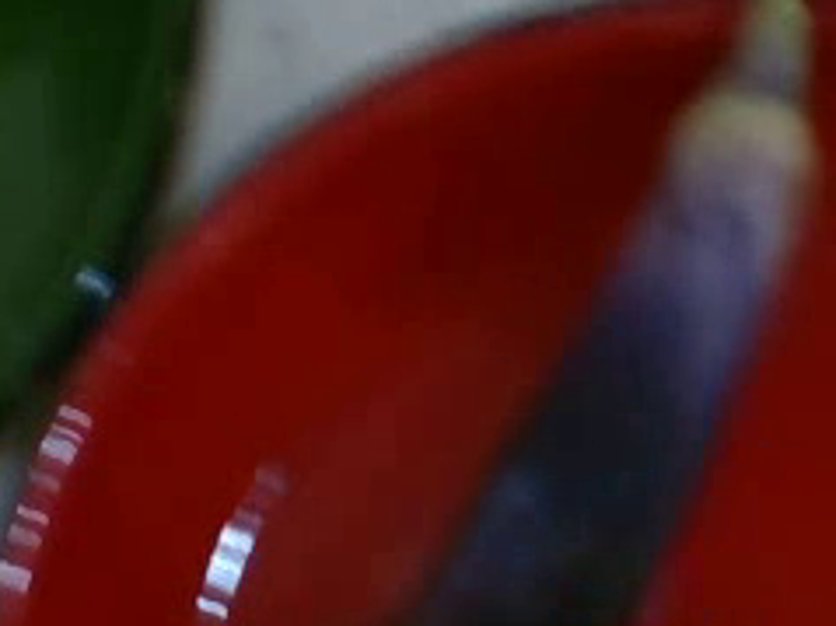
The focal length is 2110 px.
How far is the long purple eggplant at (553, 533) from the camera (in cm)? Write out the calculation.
Real size ≈ 3.0 cm
Opposite edges: (482, 490), (644, 588)
Size in pixels = √((644 - 482)² + (588 - 490)²) = 189 px
Depth = focal length · real size / size in pixels = 2110 · 3.0 / 189 = 33.5 cm
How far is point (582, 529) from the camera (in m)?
0.337
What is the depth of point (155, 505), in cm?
38.3
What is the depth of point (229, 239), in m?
0.364
